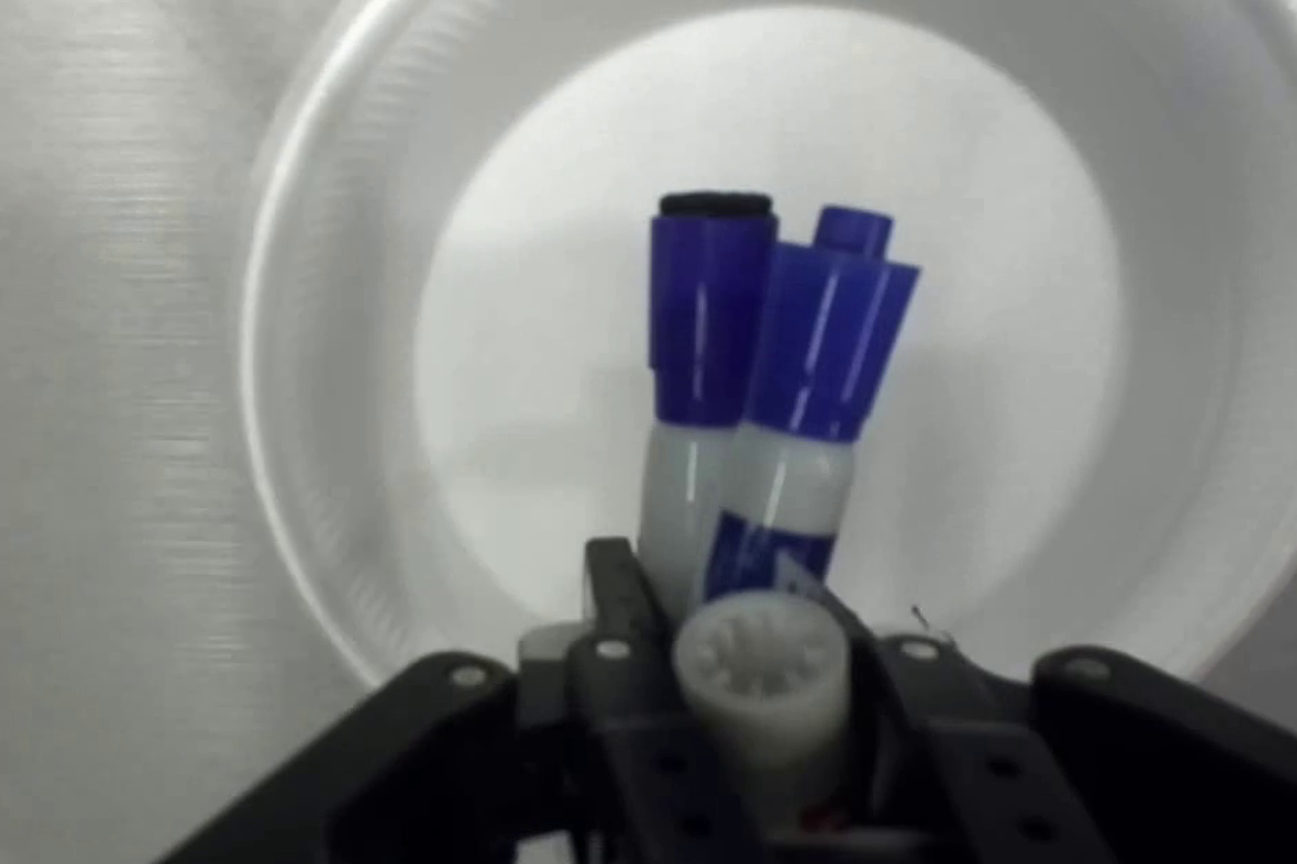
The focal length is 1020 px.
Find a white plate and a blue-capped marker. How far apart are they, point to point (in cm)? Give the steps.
White plate: pixel (1102, 130), depth ~ 20.0 cm
Blue-capped marker: pixel (838, 292), depth ~ 12.8 cm
Offset in the image plane ~ 8.8 cm
Depth offset = 20.0 - 12.8 = 7.2 cm
Straight-line distance = sqrt(offset in the image plane**2 + depth offset**2) = sqrt(8.8**2 + 7.2**2) = 11.4 cm
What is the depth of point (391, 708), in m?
0.115
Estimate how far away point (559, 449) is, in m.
0.234
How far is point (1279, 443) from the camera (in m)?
0.213
